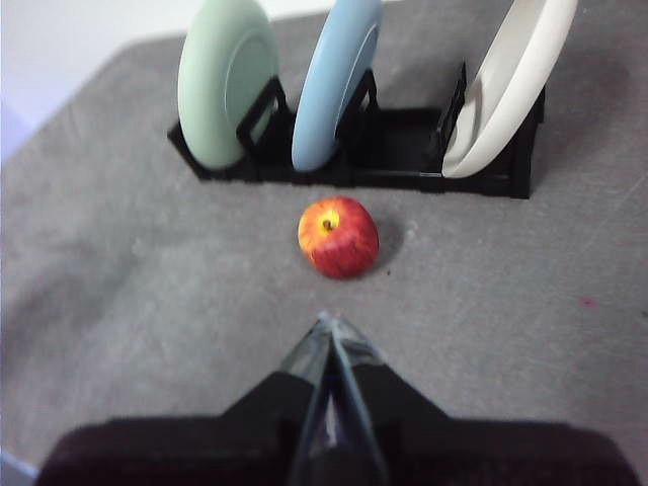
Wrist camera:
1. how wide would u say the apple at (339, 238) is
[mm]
About 67 millimetres
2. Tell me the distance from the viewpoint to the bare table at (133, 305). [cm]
About 49.4 centimetres
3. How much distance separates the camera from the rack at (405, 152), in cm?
About 50.4 centimetres
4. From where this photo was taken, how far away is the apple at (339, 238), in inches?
About 15.2 inches
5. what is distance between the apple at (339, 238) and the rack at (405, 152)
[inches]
About 6.7 inches
